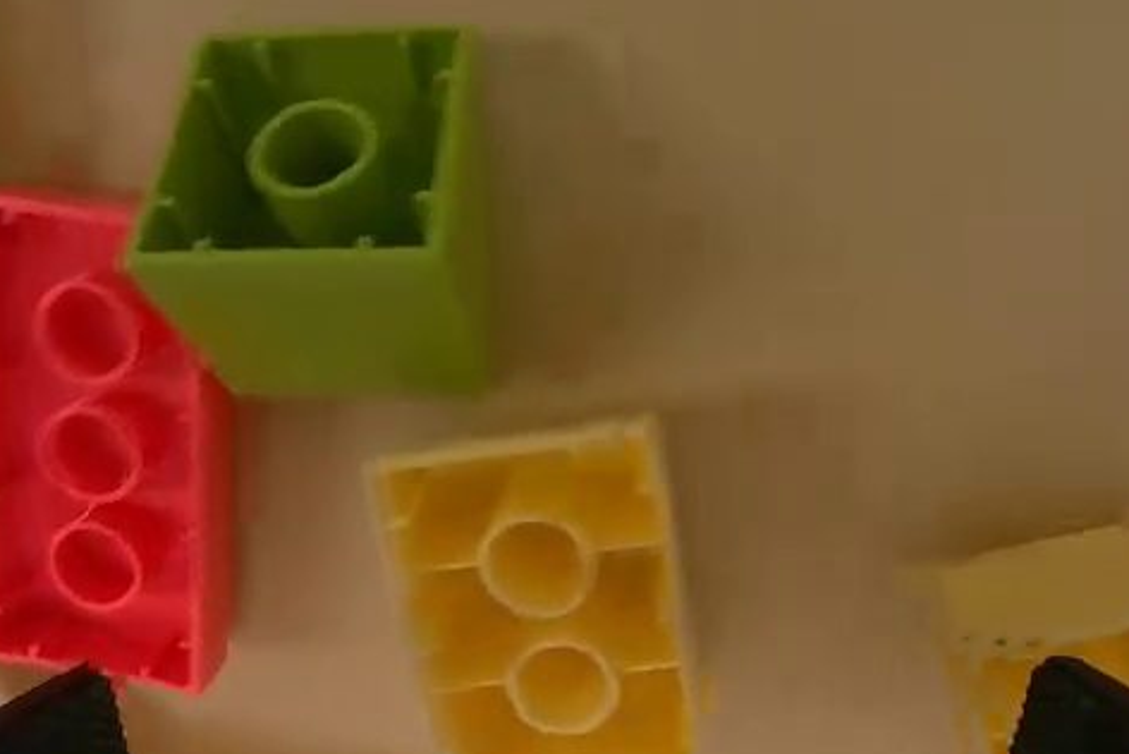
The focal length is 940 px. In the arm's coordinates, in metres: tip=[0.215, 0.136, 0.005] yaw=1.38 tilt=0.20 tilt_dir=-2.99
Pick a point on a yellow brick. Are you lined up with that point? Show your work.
Yellow brick: pixel (536, 623)
Where the gripper would land: (582, 630)
Error right in the image ≈ -0.006 m
Error up in the image ≈ -0.001 m
Image right, in the arm's axes = (cos(yaw), sin(yaw)) = (cos(1.38), sin(1.38)) = (0.190, 0.982)
Image up, in the arm's axes = (-sin(yaw), cos(yaw)) = (-0.982, 0.190)
Move = error right × image right + error up × image up = -0.006 × (0.190, 0.982) + (-0.001) × (-0.982, 0.190) = (0.000, -0.006) m
Goal = tip + move = (0.215, 0.136) + (0.000, -0.006) = (0.215, 0.130) m
Distance to move = √(0.000² + (-0.006)²) = 0.006 m
Lined up (within 0.02 m)? 0.006 < 0.02, so yes
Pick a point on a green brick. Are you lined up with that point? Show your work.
Green brick: pixel (321, 211)
Where the gripper would land: (582, 630)
Error right in the image ≈ -0.028 m
Error up in the image ≈ 0.049 m
Image right, in the arm's axes = (cos(yaw), sin(yaw)) = (cos(1.38), sin(1.38)) = (0.190, 0.982)
Image up, in the arm's axes = (-sin(yaw), cos(yaw)) = (-0.982, 0.190)
Move = error right × image right + error up × image up = -0.028 × (0.190, 0.982) + 0.049 × (-0.982, 0.190) = (-0.053, -0.018) m
Goal = tip + move = (0.215, 0.136) + (-0.053, -0.018) = (0.162, 0.118) m
Distance to move = √((-0.053)² + (-0.018)²) = 0.056 m
Lined up (within 0.02 m)? 0.056 ≥ 0.02, so no
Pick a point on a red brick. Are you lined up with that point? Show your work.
Red brick: pixel (87, 451)
Where the gripper would land: (582, 630)
Error right in the image ≈ -0.068 m
Error up in the image ≈ 0.015 m
Image right, in the arm's axes = (cos(yaw), sin(yaw)) = (cos(1.38), sin(1.38)) = (0.190, 0.982)
Image up, in the arm's axes = (-sin(yaw), cos(yaw)) = (-0.982, 0.190)
Move = error right × image right + error up × image up = -0.068 × (0.190, 0.982) + 0.015 × (-0.982, 0.190) = (-0.028, -0.064) m
Goal = tip + move = (0.215, 0.136) + (-0.028, -0.064) = (0.187, 0.072) m
Distance to move = √((-0.028)² + (-0.064)²) = 0.070 m
Lined up (within 0.02 m)? 0.070 ≥ 0.02, so no
